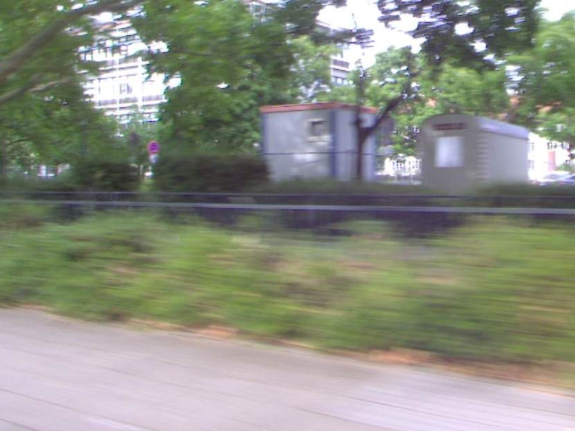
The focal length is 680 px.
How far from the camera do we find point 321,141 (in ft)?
70.4

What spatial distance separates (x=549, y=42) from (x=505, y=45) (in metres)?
4.07

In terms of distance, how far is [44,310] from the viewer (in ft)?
24.8

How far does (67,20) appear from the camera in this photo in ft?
41.6

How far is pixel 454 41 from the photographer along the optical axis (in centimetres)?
1866

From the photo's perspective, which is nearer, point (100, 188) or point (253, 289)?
point (253, 289)

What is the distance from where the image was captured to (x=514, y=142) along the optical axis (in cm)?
1962

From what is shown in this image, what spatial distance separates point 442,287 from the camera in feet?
14.8

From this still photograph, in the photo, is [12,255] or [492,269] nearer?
[492,269]

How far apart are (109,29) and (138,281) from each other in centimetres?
1226

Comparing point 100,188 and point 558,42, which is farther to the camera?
point 558,42

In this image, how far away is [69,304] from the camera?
6914mm

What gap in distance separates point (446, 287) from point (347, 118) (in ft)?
57.3

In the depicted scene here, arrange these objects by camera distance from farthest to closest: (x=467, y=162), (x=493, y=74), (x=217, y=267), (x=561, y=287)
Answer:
1. (x=493, y=74)
2. (x=467, y=162)
3. (x=217, y=267)
4. (x=561, y=287)

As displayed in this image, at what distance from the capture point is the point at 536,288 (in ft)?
14.2

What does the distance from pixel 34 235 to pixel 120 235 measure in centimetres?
114

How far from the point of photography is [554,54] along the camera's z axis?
25137 millimetres

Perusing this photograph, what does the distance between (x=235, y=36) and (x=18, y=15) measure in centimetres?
681

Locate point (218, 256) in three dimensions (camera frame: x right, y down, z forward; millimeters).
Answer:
(-575, 343, 6139)

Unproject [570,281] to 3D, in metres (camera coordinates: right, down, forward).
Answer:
(1.79, 0.41, 4.08)

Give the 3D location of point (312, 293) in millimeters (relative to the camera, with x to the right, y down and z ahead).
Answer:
(217, 610, 5578)

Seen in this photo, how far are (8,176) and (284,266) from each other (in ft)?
67.2

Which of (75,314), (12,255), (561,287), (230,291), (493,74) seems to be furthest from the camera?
(493,74)
